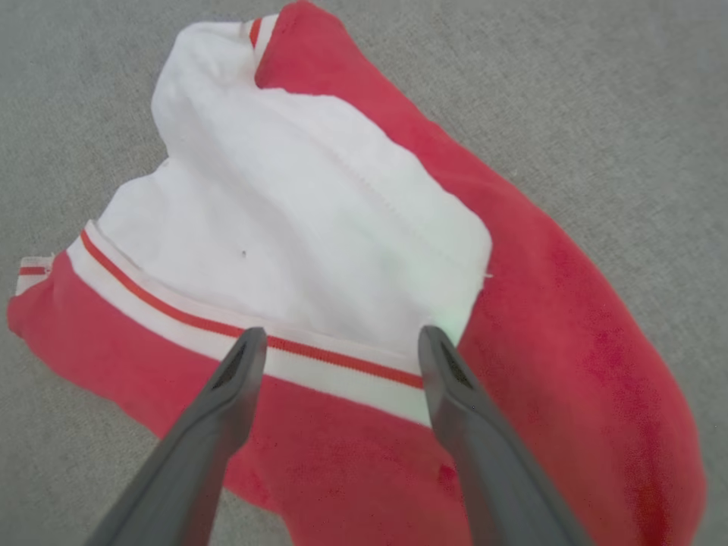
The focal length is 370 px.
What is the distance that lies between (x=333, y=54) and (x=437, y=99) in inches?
2.01

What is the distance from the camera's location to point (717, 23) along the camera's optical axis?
209 mm

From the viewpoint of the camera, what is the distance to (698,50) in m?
0.199

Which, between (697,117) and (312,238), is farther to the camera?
(697,117)

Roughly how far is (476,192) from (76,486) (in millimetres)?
198

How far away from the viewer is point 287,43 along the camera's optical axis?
0.516 ft

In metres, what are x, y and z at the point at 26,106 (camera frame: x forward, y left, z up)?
(0.199, 0.189, 0.095)

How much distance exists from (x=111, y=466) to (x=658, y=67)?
307mm

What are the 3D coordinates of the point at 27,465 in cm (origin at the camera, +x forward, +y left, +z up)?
(14.8, 15.2, -8.7)

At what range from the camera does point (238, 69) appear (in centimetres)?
14.1

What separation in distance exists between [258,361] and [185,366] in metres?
0.049

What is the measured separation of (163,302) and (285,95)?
8.8 centimetres

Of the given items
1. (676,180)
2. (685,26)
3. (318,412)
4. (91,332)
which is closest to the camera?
(318,412)

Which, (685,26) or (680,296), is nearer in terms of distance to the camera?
(680,296)

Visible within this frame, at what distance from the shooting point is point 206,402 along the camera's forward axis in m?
0.074

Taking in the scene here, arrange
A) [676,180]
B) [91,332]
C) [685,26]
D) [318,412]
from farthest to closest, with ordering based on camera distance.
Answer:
[685,26] > [676,180] > [91,332] > [318,412]

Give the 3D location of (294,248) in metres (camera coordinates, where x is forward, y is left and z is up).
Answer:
(0.120, 0.022, 0.008)

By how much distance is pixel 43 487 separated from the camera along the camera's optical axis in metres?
0.144

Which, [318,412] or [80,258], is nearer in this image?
[318,412]

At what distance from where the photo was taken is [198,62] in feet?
0.445

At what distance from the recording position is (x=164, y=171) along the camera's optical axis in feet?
0.509

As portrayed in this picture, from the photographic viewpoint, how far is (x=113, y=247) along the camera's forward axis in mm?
146

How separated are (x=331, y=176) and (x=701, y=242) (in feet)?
0.495
